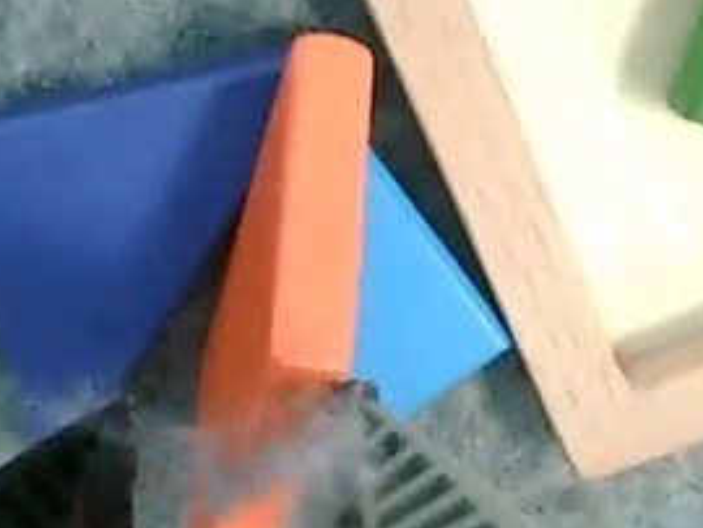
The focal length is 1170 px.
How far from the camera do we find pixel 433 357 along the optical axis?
0.466 feet

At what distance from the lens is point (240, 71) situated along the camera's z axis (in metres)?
0.130

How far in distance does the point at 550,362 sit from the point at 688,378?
1.6cm

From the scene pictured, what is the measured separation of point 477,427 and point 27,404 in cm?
5.8

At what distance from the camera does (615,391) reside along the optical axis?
0.145m

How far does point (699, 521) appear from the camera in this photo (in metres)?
0.162

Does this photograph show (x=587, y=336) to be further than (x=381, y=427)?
Yes

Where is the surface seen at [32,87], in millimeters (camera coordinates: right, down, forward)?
(-38, -21, 137)

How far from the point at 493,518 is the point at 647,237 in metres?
0.052

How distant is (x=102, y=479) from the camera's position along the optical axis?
11.4 cm

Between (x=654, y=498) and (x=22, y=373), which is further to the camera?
(x=654, y=498)

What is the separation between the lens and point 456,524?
106 millimetres

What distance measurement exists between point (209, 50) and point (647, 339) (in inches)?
2.48

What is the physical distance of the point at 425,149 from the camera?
0.143m

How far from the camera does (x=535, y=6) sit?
13.6 centimetres

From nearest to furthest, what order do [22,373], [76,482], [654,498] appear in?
[76,482], [22,373], [654,498]

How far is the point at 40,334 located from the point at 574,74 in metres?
0.069

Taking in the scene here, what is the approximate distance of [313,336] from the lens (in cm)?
11.3

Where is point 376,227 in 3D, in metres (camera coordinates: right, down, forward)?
(0.003, -0.004, 0.136)

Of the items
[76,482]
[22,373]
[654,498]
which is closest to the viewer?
[76,482]

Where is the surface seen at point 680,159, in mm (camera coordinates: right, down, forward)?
(37, -12, 143)

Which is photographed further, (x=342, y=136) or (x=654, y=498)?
(x=654, y=498)

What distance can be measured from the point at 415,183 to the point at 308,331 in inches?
1.46
